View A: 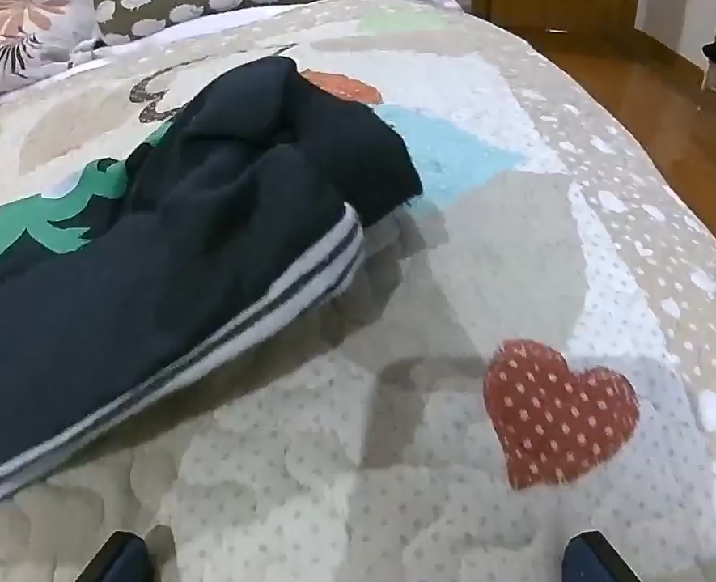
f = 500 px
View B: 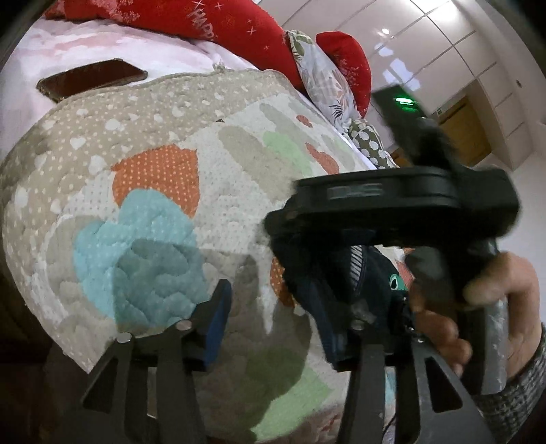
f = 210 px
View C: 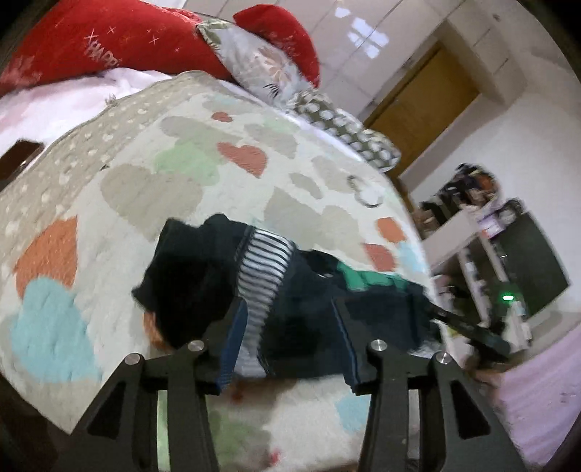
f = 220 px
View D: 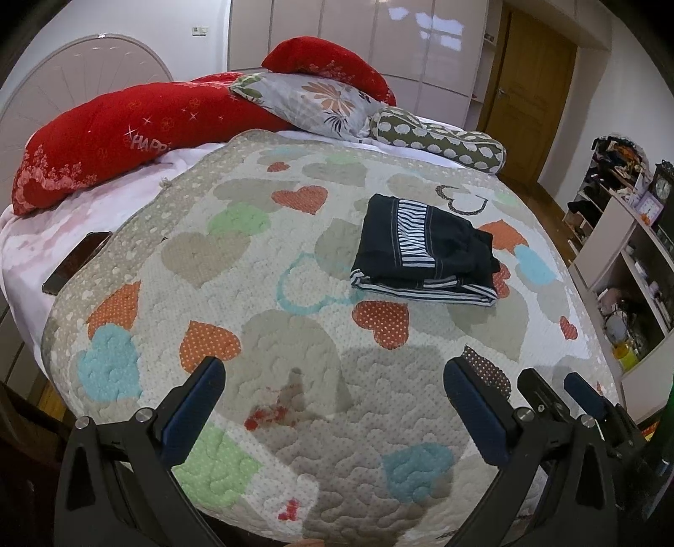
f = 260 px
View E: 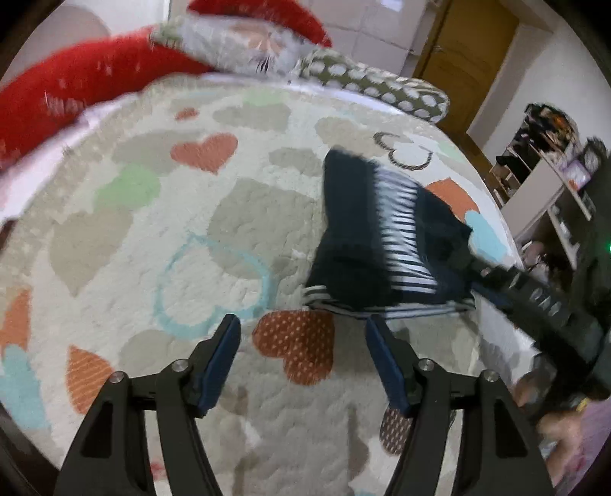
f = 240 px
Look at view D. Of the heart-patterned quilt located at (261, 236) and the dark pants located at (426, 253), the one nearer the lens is the dark pants.
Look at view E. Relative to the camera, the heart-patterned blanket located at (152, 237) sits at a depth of 0.181 m.
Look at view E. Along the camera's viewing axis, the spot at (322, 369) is 0.151 m out.
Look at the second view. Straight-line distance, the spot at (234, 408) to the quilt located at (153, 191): 0.153 m.
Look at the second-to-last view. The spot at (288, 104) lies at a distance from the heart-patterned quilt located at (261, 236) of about 0.509 m.
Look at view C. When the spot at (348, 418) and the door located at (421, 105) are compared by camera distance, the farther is the door located at (421, 105).
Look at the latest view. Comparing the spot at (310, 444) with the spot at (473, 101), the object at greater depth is the spot at (473, 101).
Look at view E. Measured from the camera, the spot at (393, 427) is 0.130 m away.
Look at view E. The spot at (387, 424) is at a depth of 0.131 m.
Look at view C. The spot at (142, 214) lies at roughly 0.193 m from the camera.
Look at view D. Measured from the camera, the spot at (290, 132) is 0.665 m away.
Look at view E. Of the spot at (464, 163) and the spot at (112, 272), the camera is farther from the spot at (464, 163).
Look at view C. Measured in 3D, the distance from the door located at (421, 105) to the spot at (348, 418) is 3.180 m.
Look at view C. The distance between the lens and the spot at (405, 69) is 1.772 m.
